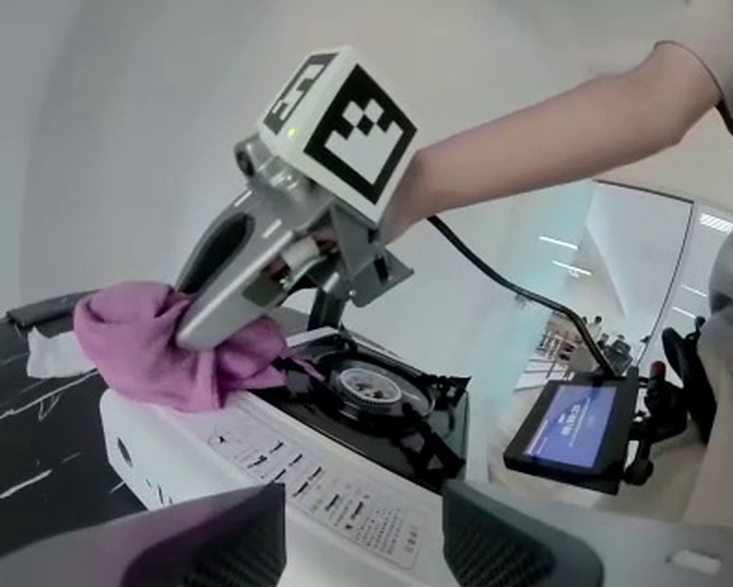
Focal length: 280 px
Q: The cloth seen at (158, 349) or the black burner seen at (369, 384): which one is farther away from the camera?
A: black burner
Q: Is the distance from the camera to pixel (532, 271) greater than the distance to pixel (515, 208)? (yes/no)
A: Yes.
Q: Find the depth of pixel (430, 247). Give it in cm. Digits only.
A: 140.7
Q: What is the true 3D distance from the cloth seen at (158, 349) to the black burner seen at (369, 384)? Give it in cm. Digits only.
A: 21.0
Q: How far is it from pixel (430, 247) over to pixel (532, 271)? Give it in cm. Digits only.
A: 116.9
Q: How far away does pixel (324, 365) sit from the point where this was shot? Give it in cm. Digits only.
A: 28.4
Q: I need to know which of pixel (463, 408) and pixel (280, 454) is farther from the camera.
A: pixel (463, 408)
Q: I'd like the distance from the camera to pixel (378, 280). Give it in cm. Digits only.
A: 22.1
